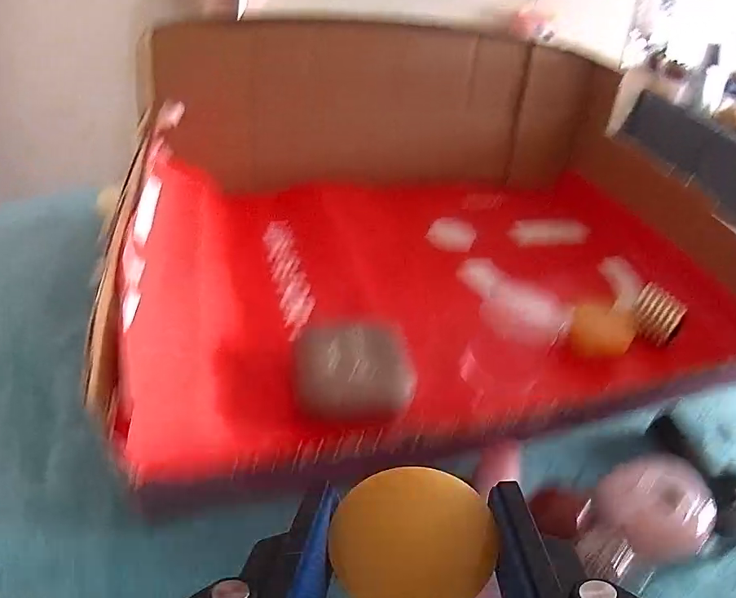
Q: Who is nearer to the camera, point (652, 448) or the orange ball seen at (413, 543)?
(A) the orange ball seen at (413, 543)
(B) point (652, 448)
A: A
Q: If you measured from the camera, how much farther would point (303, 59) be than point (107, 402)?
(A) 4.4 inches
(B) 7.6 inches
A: B
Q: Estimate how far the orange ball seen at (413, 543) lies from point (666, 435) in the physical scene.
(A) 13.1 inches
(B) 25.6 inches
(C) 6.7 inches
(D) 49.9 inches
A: C
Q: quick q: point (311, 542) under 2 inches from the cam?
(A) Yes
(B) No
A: B
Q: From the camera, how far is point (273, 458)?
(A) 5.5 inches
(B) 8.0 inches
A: A
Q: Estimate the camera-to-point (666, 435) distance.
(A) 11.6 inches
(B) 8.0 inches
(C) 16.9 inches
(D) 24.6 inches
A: B
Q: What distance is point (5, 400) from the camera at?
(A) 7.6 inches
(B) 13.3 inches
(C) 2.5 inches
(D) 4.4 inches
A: A
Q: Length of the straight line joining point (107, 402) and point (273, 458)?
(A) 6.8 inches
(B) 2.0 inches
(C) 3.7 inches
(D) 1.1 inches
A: B
